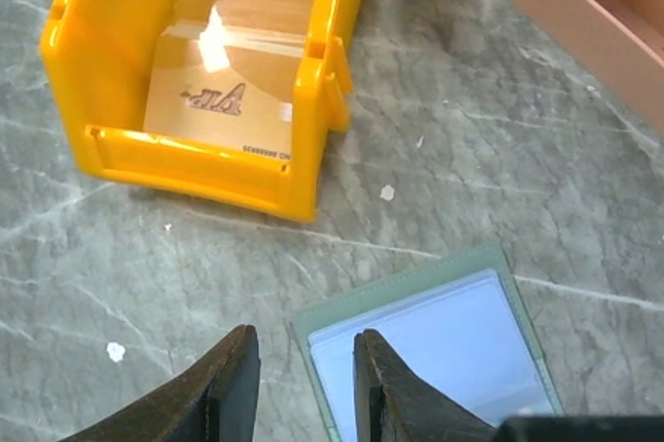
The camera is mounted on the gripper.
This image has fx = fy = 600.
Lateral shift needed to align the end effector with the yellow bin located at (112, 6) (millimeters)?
left 94 mm
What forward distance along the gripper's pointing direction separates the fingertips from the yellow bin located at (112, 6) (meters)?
0.177 m
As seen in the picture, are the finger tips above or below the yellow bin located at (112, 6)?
below
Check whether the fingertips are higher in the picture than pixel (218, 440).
yes
